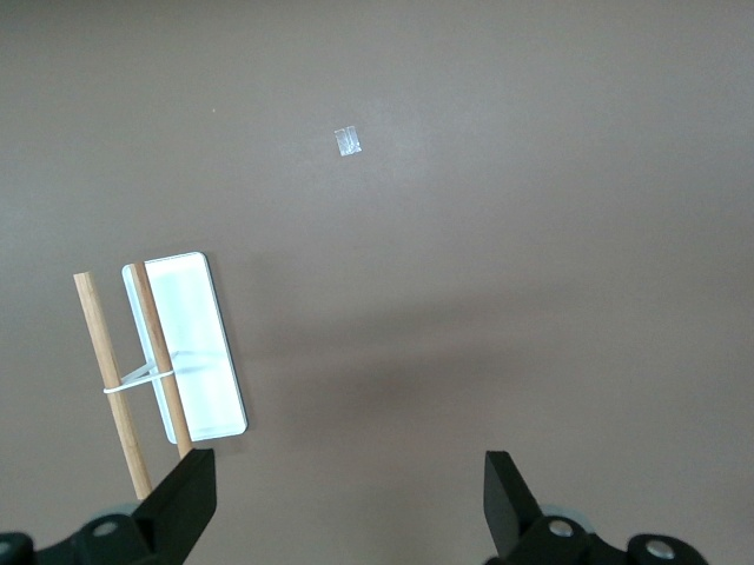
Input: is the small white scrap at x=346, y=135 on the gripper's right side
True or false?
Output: False
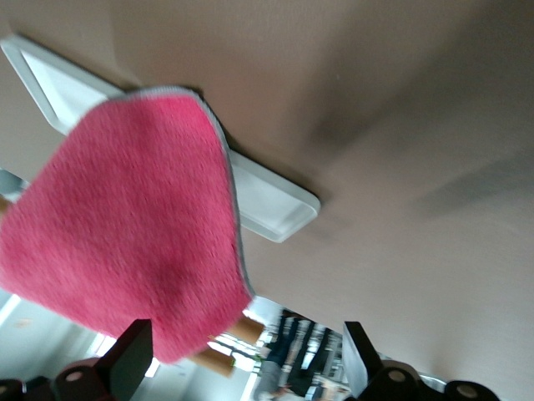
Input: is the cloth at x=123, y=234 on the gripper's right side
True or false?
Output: False
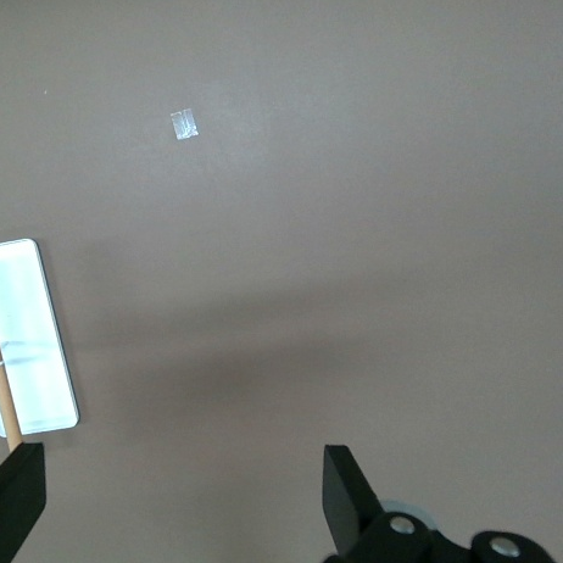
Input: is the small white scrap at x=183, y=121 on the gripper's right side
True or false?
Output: False
